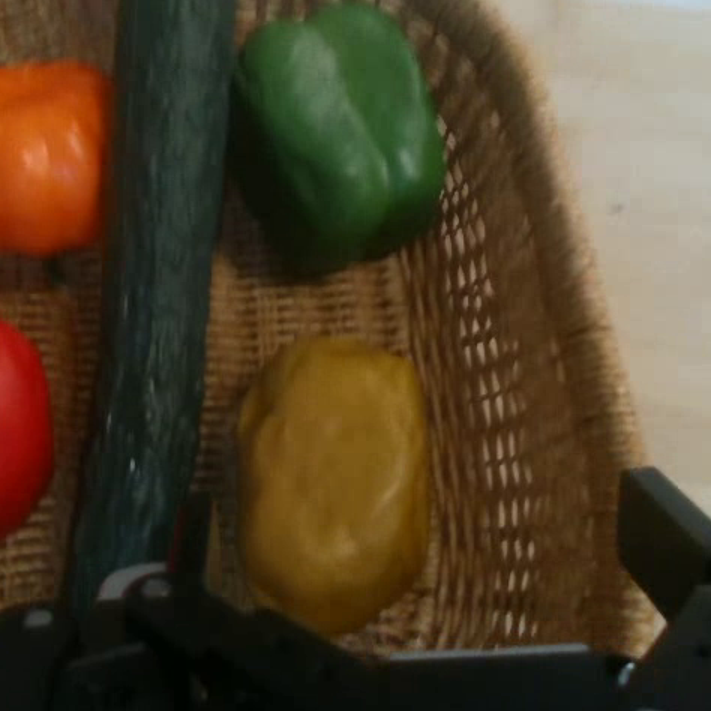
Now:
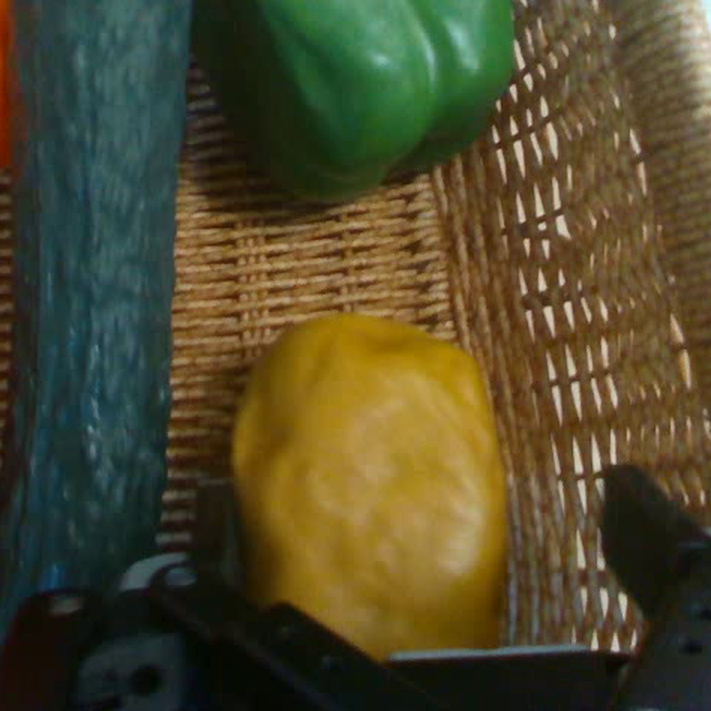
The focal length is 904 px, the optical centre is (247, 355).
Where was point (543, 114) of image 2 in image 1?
[475, 211]
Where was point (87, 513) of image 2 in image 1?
[143, 454]
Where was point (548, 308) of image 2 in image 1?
[479, 344]
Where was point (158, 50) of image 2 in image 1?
[202, 160]
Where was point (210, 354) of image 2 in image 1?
[235, 376]
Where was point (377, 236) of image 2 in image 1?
[358, 295]
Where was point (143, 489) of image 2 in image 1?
[182, 447]
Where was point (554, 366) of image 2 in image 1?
[484, 386]
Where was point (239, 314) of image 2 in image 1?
[256, 347]
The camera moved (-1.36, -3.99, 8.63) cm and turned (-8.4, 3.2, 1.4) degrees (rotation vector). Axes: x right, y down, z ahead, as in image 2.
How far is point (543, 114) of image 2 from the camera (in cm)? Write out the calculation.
Same point in image 1: (475, 211)
Lens distortion: small
Without the rotation = (475, 211) rotated by (8.4, -3.2, -1.4) degrees = (424, 68)
Disparity in x = 424 - 543 = -119 px
Pixels from centre = 424 - 247 = 177 px
Depth = (focal length * move right - pixels from centre * move ahead) / disparity = (904 * (-1.36) - 177 * 8.63) / (-119) = (-1229.44 - 1527.51) / (-119) = -2756.95 / (-119) = 23.2 cm
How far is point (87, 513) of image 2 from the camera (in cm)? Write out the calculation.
Same point in image 1: (143, 454)
Lens distortion: small
Without the rotation = (143, 454) rotated by (8.4, -3.2, -1.4) degrees = (93, 324)
Disparity in y = 324 - 513 = -189 px
Pixels from centre = 324 - 355 = -31 px
Depth = (focal length * move down - pixels from centre * move ahead) / disparity = (904 * (-3.99) - (-31) * 8.63) / (-189) = (-3606.96 - (-267.53)) / (-189) = -3339.43 / (-189) = 17.7 cm
